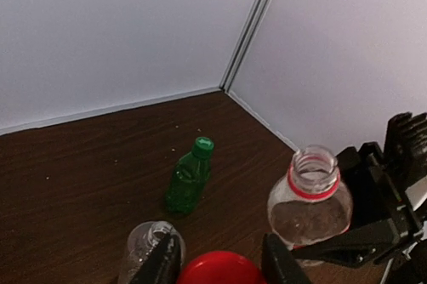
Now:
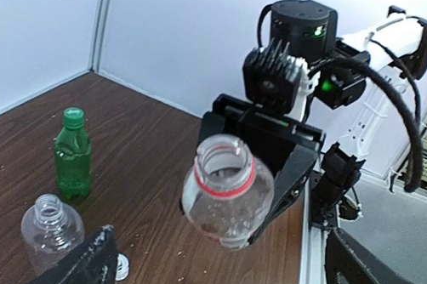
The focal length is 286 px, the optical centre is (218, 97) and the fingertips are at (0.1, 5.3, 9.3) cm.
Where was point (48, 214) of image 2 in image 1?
[158, 236]
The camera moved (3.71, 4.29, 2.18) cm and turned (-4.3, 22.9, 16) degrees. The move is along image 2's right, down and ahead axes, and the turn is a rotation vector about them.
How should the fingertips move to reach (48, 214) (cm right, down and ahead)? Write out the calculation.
Same point in image 1: (158, 236)
Lens distortion: too large to triangulate
Estimated depth ~ 22.0 cm
Right of the camera ~ -15.9 cm
Down from the camera ~ 10.9 cm
From the fingertips = (right, down, depth) - fingertips = (-15.9, 10.9, 22.0) - (0.1, 5.3, 9.3) = (-16.0, 5.6, 12.7) cm
Would the fingertips close on that exact spot? no
